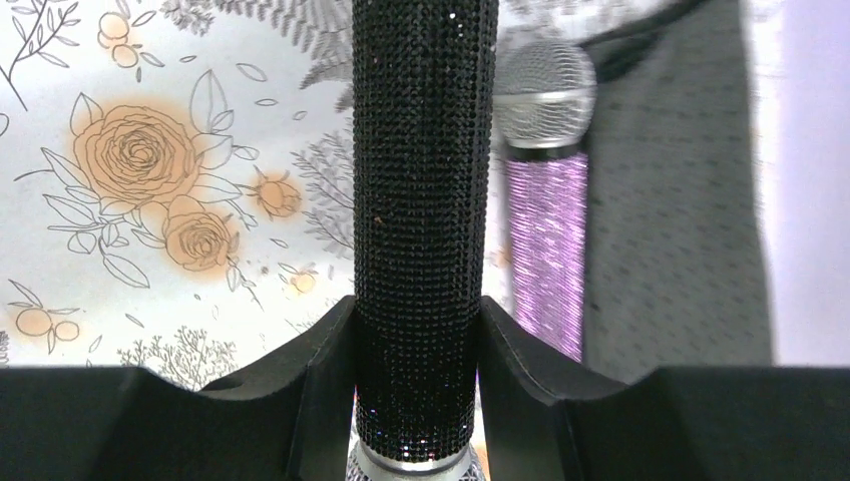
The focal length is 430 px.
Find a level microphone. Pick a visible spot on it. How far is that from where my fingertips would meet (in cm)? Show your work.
Where the fingertips would meet: pixel (420, 299), depth ≈ 14.9 cm
Level microphone: pixel (423, 39), depth ≈ 10.0 cm
Forward = object depth − fingertip depth = 10.0 − 14.9 = -4.9 cm
Right of the fingertips ≈ 0.1 cm
Down from the fingertips ≈ -6.6 cm
Distance = √(forward² + right² + down²) = √((-4.9)² + 0.1² + (-6.6)²) = 8.2 cm
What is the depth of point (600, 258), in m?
0.28
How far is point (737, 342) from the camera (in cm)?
40.7
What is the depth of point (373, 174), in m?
0.11
